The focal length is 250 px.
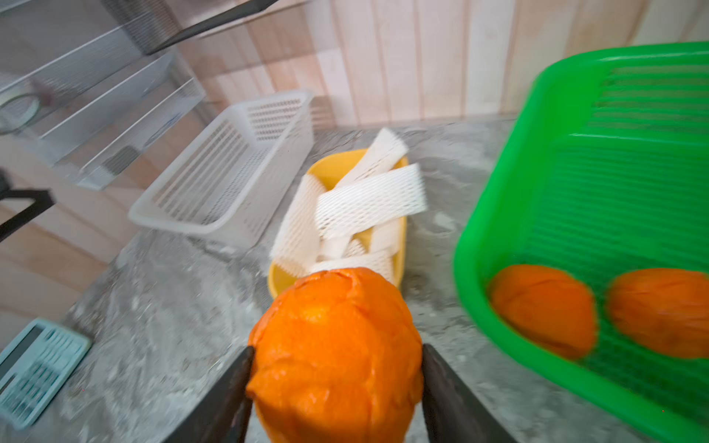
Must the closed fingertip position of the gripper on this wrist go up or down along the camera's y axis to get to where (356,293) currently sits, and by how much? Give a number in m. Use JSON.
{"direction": "up", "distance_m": 0.026}

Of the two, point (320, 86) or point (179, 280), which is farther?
point (320, 86)

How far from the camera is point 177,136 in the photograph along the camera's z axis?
67.2 centimetres

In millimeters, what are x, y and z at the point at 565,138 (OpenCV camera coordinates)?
(312, -102, 340)

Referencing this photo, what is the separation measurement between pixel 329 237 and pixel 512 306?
21.5cm

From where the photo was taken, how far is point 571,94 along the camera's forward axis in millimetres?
313

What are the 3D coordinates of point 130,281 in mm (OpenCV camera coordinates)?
(-424, 120, 502)

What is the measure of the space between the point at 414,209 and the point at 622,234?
8.31 inches

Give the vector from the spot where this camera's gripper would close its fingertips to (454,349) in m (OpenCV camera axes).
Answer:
(0.115, 0.074, 0.156)

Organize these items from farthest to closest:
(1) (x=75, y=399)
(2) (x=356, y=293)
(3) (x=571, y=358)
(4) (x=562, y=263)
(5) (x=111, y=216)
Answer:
1. (5) (x=111, y=216)
2. (1) (x=75, y=399)
3. (4) (x=562, y=263)
4. (3) (x=571, y=358)
5. (2) (x=356, y=293)

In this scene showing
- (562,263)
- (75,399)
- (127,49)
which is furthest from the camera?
(127,49)

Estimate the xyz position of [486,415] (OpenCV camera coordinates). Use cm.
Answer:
(3.7, 4.7, 6.3)

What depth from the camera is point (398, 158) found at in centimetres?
33.4

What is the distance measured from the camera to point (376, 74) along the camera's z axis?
1.685 feet

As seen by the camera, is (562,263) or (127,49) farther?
(127,49)

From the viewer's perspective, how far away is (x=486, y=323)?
184 millimetres

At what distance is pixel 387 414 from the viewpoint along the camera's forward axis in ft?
0.241

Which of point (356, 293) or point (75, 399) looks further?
point (75, 399)

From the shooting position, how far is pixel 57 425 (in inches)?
14.01

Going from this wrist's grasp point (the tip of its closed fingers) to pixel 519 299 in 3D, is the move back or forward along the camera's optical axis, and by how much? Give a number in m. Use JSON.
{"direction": "forward", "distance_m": 0.111}

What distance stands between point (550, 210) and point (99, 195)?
2.751ft

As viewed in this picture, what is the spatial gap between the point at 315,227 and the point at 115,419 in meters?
0.360

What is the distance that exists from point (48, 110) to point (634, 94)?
2.981ft

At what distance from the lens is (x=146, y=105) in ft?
1.922

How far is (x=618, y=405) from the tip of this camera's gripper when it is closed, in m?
0.165

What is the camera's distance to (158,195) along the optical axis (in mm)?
452

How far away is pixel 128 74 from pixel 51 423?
607 mm
